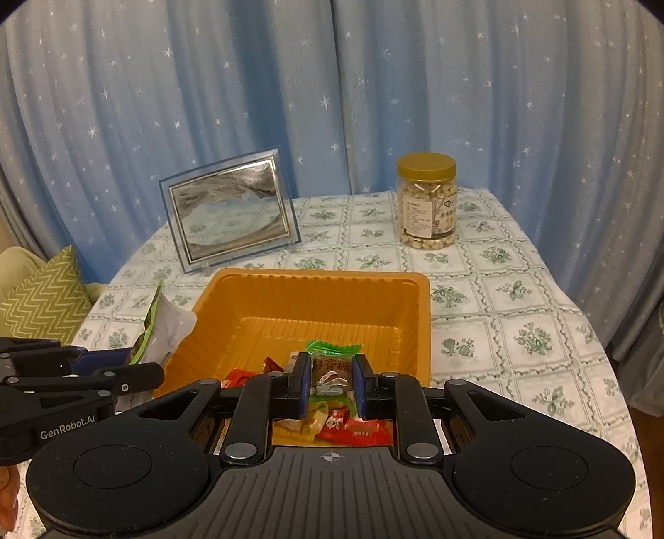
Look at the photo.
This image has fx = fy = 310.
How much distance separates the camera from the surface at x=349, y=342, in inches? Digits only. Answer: 14
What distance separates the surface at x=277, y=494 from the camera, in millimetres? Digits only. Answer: 45
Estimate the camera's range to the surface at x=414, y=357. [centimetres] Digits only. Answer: 27
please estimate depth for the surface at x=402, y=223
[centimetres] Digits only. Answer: 49
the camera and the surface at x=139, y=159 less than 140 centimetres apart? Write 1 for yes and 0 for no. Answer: 1
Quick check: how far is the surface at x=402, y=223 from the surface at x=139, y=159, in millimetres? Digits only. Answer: 735
